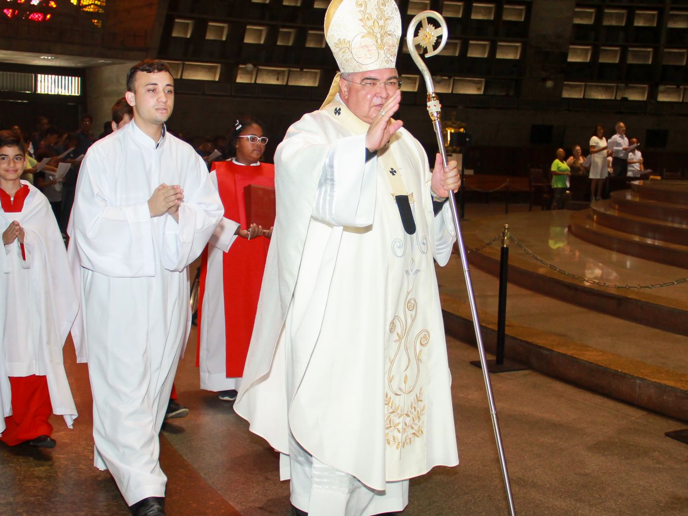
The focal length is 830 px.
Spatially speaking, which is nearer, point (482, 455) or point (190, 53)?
point (482, 455)

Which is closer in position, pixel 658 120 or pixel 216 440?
pixel 216 440

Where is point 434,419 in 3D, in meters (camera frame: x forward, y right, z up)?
(3.03, 0.33, -0.59)

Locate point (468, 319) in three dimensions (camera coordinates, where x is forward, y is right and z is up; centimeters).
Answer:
(628, 95, -47)

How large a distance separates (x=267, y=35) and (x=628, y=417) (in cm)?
1455

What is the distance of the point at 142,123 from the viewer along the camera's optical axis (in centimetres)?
333

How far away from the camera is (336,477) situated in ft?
9.34

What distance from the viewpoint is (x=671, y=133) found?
1864 centimetres

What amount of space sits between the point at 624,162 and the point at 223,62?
824 centimetres

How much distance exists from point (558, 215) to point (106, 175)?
36.0ft

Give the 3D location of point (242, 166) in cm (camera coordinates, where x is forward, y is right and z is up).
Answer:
(476, -57, 52)

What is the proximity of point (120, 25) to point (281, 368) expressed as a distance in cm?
1591

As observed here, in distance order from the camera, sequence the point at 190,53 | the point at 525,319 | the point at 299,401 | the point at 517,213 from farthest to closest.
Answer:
the point at 190,53 → the point at 517,213 → the point at 525,319 → the point at 299,401

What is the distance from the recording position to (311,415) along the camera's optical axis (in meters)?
2.81

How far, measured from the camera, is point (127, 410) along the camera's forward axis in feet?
10.4

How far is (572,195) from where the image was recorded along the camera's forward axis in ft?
51.3

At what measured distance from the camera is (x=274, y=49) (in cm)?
1750

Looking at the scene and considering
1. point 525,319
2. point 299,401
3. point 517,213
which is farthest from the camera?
point 517,213

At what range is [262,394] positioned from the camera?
121 inches

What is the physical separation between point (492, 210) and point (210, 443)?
13.0m

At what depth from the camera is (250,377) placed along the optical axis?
3.06 m

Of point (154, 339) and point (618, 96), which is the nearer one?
point (154, 339)

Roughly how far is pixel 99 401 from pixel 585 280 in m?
3.71
